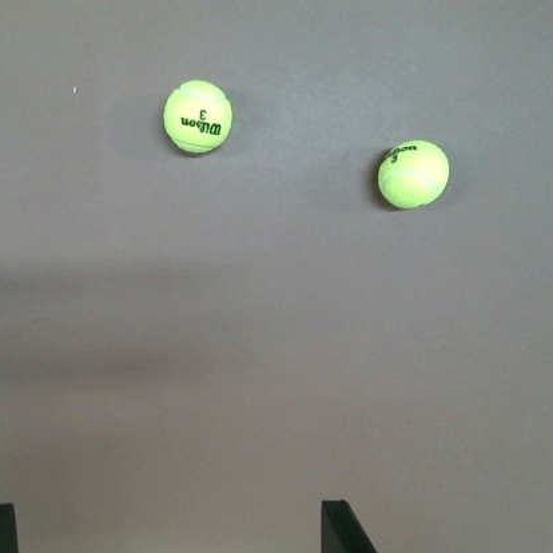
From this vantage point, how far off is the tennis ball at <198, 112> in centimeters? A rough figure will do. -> about 50 cm
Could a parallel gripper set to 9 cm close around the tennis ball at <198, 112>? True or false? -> true
